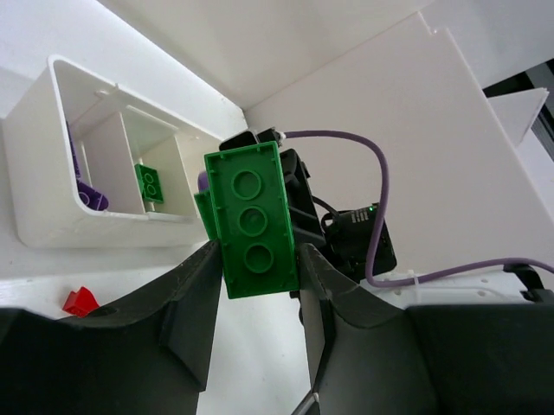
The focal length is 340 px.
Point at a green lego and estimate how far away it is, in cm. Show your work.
Pixel: (245, 175)
Edges: (240, 148), (265, 293)
Span in the image = sqrt((265 - 240)^2 + (293 - 148)^2) = 147 px
Real span: about 6.2 cm
Distance = focal length * real span / span in the image = 340 * 6.2 / 147 = 14.3 cm
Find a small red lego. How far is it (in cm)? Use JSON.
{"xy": [81, 303], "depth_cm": 29.0}
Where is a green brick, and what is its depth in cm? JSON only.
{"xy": [202, 198], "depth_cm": 20.5}
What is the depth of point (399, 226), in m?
0.80
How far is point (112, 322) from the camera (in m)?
0.06
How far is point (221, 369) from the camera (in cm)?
43.9
